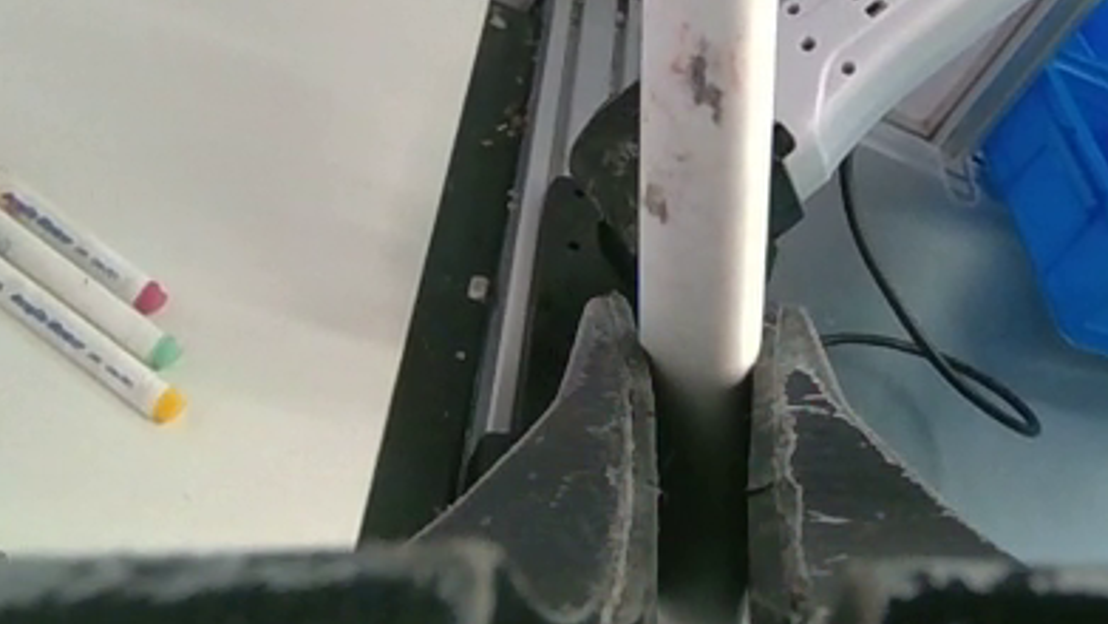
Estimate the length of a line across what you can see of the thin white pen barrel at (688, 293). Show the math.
Physical span ≈ 1.2 cm
Endpoints: (640, 292), (762, 295)
Span in pixels = √((762 - 640)² + (295 - 292)²) = 122 px
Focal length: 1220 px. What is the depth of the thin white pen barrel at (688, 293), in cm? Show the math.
Depth = focal length × physical span / span in pixels = 1220 × 1.2 / 122 = 12.0 cm
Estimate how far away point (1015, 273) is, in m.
0.806
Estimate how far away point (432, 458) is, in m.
0.480
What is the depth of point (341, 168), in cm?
56.9
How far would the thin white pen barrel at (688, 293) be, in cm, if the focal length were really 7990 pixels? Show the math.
Depth = focal length × physical span / span in pixels = 7990 × 1.2 / 122 = 78.6 cm
